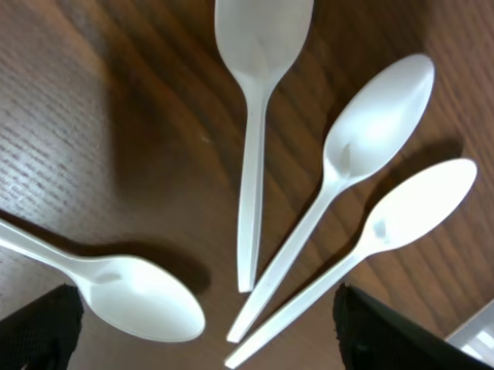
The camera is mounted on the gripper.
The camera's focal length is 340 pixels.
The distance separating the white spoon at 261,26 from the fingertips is 11cm.
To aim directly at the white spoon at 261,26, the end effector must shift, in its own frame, up.
